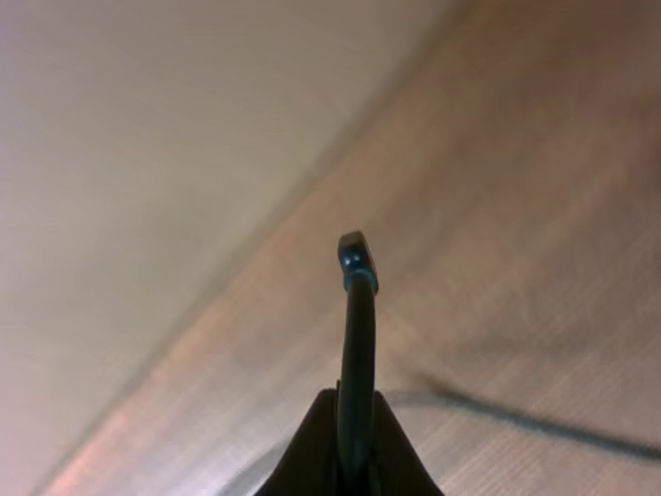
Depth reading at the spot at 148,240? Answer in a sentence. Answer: That's 13.6 in.
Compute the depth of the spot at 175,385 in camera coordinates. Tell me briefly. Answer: Depth: 16.3 in.
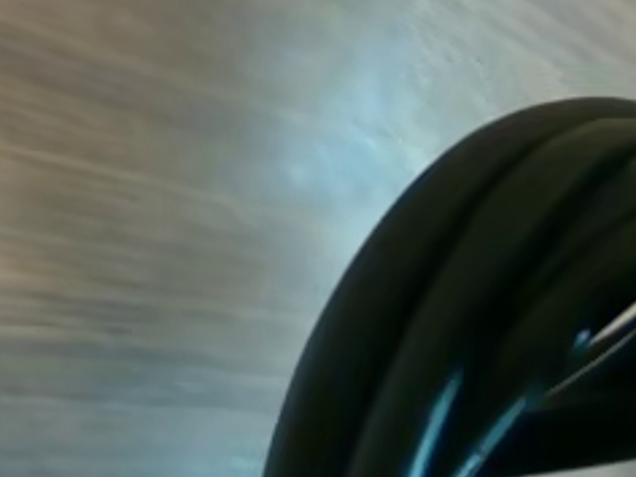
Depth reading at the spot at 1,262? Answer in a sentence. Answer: That's 7.0 in.
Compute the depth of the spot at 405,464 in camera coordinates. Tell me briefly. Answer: Depth: 2.7 in.
